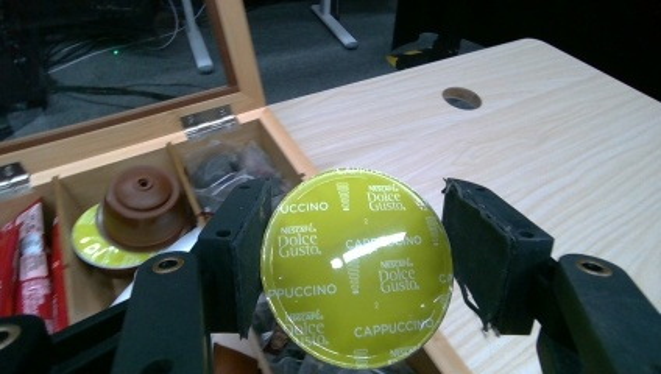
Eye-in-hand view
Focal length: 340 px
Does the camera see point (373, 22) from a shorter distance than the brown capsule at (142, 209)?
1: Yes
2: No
2
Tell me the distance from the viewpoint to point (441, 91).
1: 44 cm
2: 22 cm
1
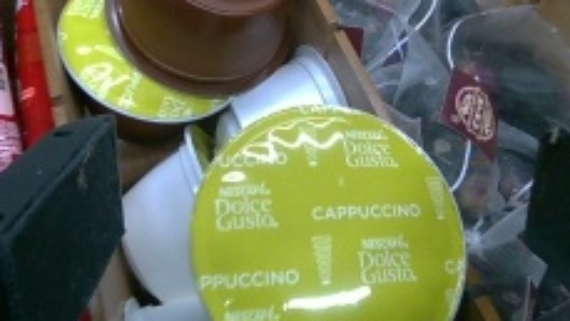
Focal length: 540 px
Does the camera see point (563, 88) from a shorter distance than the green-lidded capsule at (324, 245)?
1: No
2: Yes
1
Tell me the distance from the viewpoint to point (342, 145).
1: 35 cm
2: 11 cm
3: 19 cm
2
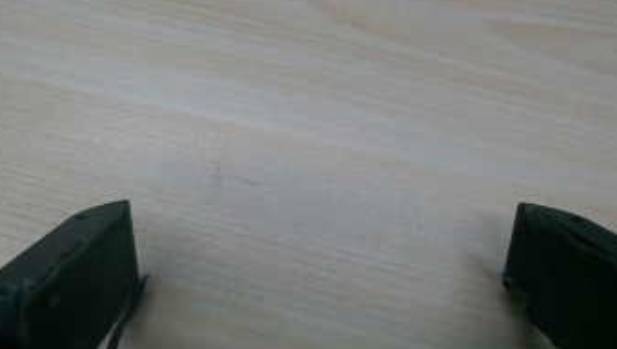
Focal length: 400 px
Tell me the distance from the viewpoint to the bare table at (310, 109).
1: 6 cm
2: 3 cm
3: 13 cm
3
